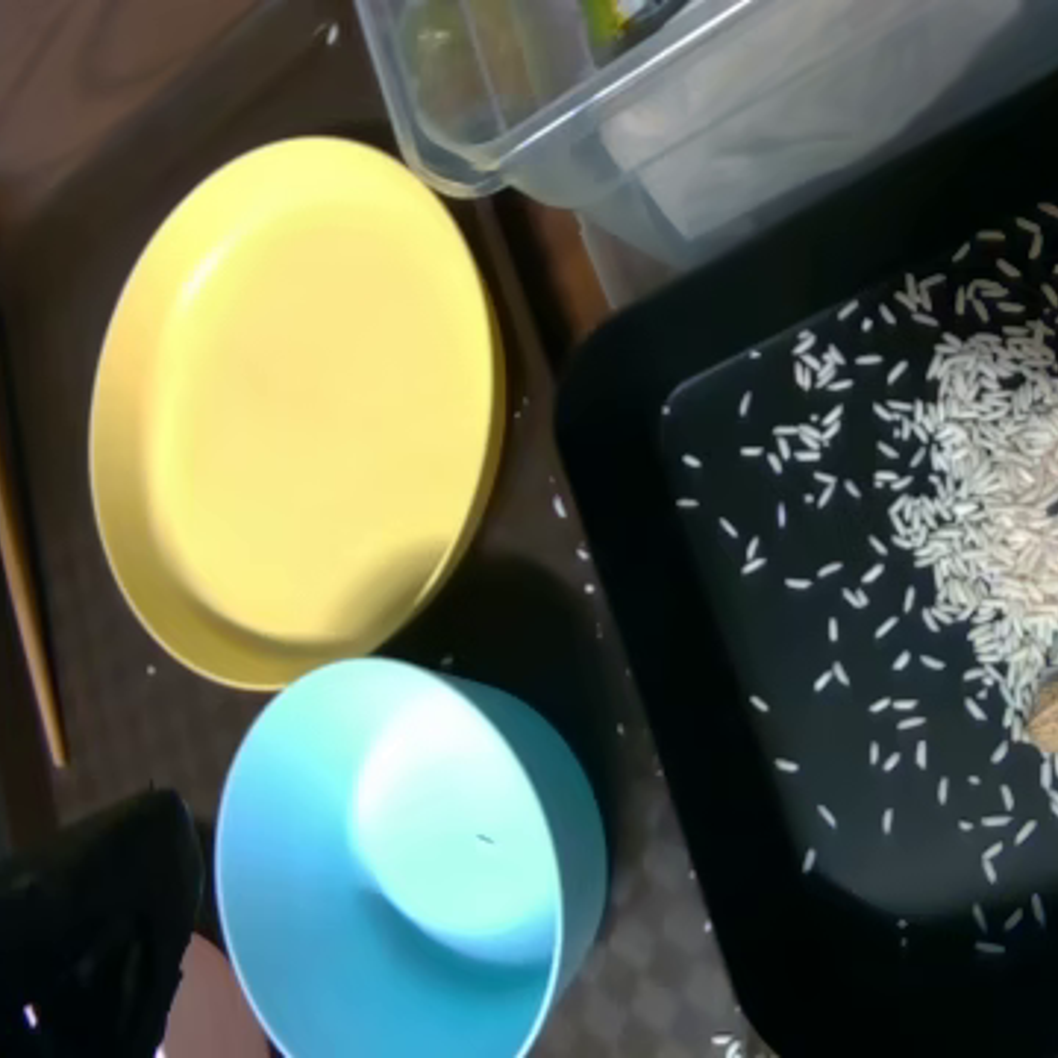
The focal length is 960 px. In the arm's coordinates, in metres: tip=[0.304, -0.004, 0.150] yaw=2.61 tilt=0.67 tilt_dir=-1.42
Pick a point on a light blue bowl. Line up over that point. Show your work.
Light blue bowl: at (412, 836)
Spot straight below the gripper: (941, 714)
Offset right in the image ≈ -0.161 m
Offset up in the image ≈ -0.047 m
Image right, in the arm's axes = (cos(yaw), sin(yaw)) = (cos(2.61), sin(2.61)) = (-0.862, 0.507)
Image up, in the arm's axes = (-sin(yaw), cos(yaw)) = (-0.507, -0.862)
Move = offset right · image right + offset up · image up = -0.161 · (-0.862, 0.507) + (-0.047) · (-0.507, -0.862) = (0.163, -0.041) m
New position = tip + move = (0.304, -0.004) + (0.163, -0.041) = (0.467, -0.045) m
Distance to move = √(0.163² + (-0.041)²) = 0.168 m
Lined up before the move (within 0.02 m)? 0.168 ≥ 0.02, so no
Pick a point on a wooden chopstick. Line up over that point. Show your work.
Wooden chopstick: at (7, 527)
Spot straight below the gripper: (941, 714)
Offset right in the image ≈ -0.374 m
Offset up in the image ≈ 0.054 m
Image right, in the arm's axes = (cos(yaw), sin(yaw)) = (cos(2.61), sin(2.61)) = (-0.862, 0.507)
Image up, in the arm's axes = (-sin(yaw), cos(yaw)) = (-0.507, -0.862)
Move = offset right · image right + offset up · image up = -0.374 · (-0.862, 0.507) + 0.054 · (-0.507, -0.862) = (0.295, -0.236) m
New position = tip + move = (0.304, -0.004) + (0.295, -0.236) = (0.599, -0.240) m
Distance to move = √(0.295² + (-0.236)²) = 0.378 m
Lined up before the move (within 0.02 m)? 0.378 ≥ 0.02, so no
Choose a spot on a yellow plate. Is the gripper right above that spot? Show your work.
Yellow plate: at (295, 412)
Spot straight below the gripper: (941, 714)
Offset right in the image ≈ -0.217 m
Offset up in the image ≈ 0.091 m
Image right, in the arm's axes = (cos(yaw), sin(yaw)) = (cos(2.61), sin(2.61)) = (-0.862, 0.507)
Image up, in the arm's axes = (-sin(yaw), cos(yaw)) = (-0.507, -0.862)
Move = offset right · image right + offset up · image up = -0.217 · (-0.862, 0.507) + 0.091 · (-0.507, -0.862) = (0.141, -0.188) m
New position = tip + move = (0.304, -0.004) + (0.141, -0.188) = (0.445, -0.192) m
Distance to move = √(0.141² + (-0.188)²) = 0.235 m
Lined up (within 0.02 m)? 0.235 ≥ 0.02, so no
